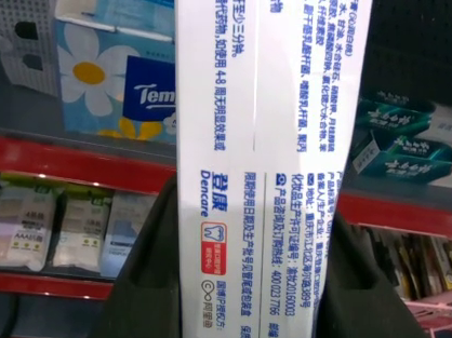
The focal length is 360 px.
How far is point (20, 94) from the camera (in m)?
0.417
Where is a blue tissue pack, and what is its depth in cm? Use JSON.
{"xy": [114, 32], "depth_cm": 30.6}
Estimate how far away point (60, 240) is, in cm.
74.3
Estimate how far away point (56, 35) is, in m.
0.306
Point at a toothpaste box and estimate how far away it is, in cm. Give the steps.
Position in the image: (399, 157)
Opposite edges: (427, 183), (434, 141)
Span in the image = sqrt((434 - 427)^2 + (183 - 141)^2) = 43 px
Physical span: about 5.8 cm
Distance = focal length * physical span / span in the image = 360 * 5.8 / 43 = 48.6 cm
